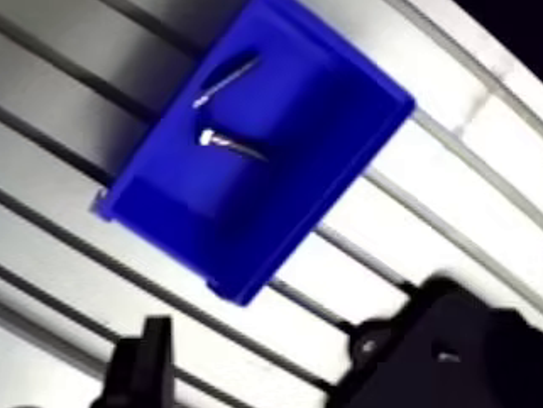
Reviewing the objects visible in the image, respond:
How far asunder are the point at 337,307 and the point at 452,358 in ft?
0.331

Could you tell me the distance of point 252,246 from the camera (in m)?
0.391

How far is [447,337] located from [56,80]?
13.02 inches

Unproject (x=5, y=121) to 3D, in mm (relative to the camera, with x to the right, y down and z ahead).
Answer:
(-171, -56, 396)

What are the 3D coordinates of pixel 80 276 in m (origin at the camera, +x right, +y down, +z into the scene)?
(-0.131, 0.049, 0.431)

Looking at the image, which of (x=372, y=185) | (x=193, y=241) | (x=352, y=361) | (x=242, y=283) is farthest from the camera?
(x=352, y=361)

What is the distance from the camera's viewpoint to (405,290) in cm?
46.2

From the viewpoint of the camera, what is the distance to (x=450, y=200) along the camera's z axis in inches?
17.17

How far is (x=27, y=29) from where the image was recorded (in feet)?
1.221

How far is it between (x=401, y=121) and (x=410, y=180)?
9.7 cm

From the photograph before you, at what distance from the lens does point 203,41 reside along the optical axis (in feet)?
1.272

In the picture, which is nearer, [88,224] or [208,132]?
[208,132]

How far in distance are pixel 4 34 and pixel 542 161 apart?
370mm

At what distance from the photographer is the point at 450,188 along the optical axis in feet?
1.422

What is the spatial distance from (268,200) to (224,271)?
0.053 m

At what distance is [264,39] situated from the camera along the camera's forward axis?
387mm

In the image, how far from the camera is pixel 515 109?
0.427 metres

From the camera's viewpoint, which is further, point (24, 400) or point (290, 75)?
point (24, 400)

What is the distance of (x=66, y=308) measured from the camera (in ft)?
1.460

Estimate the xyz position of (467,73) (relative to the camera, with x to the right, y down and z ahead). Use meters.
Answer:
(0.129, -0.086, 0.408)

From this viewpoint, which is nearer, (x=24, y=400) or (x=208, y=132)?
(x=208, y=132)

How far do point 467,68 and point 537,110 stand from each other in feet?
0.189

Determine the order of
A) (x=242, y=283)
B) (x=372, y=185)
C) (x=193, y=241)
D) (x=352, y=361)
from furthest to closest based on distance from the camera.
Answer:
1. (x=352, y=361)
2. (x=372, y=185)
3. (x=193, y=241)
4. (x=242, y=283)
